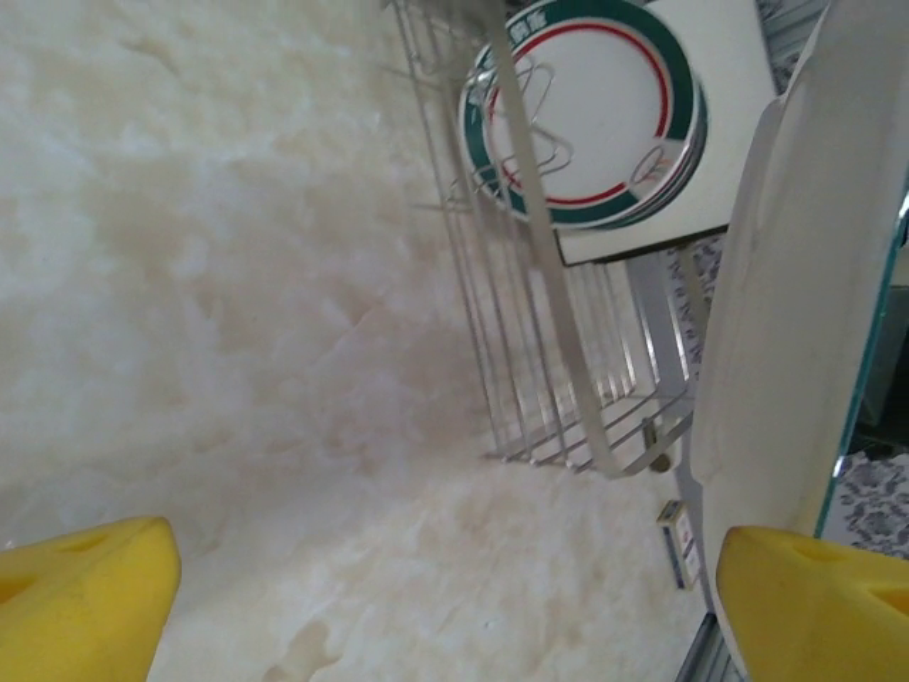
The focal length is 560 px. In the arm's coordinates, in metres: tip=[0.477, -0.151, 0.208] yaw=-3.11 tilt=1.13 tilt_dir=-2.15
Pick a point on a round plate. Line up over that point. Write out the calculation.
Round plate: at (614, 103)
Spot straight below the gripper: (53, 554)
Offset right in the picture ≈ 0.262 m
Offset up in the picture ≈ 0.335 m
Picture right, in the arm's axes = (cos(yaw), sin(yaw)) = (cos(-3.11), sin(-3.11)) = (-1.000, -0.032)
Picture up, in the arm's axes = (-sin(yaw), cos(yaw)) = (0.032, -1.000)
Move = offset right × picture right + offset up × picture up = 0.262 × (-1.000, -0.032) + 0.335 × (0.032, -1.000) = (-0.251, -0.343) m
New position = tip + move = (0.477, -0.151) + (-0.251, -0.343) = (0.226, -0.494) m
Distance to move = √((-0.251)² + (-0.343)²) = 0.425 m
Lined up before the move (within 0.02 m)? 0.425 ≥ 0.02, so no
